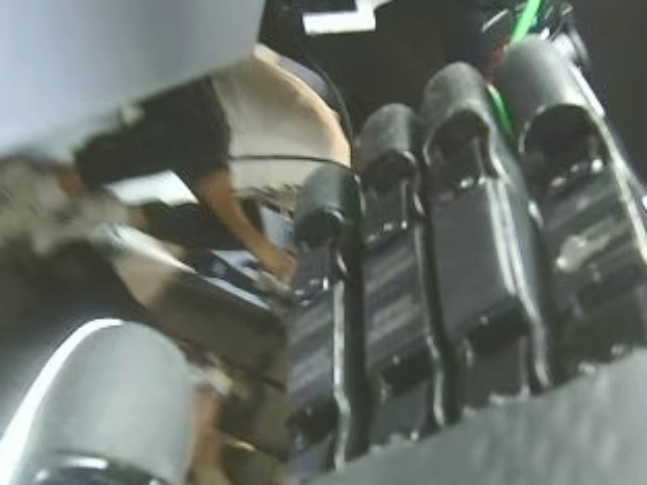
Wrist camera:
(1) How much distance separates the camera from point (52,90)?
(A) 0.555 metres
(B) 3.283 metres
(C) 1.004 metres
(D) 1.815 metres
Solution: (A)
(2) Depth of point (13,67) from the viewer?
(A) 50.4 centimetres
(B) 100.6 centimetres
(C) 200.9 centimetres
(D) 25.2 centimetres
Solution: (A)
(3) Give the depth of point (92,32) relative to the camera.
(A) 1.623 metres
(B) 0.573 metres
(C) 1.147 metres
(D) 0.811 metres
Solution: (B)
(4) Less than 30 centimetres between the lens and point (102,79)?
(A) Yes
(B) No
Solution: (B)
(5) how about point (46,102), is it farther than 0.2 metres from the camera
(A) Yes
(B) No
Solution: (A)
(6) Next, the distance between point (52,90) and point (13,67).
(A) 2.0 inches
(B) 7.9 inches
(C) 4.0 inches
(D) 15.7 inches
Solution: (A)
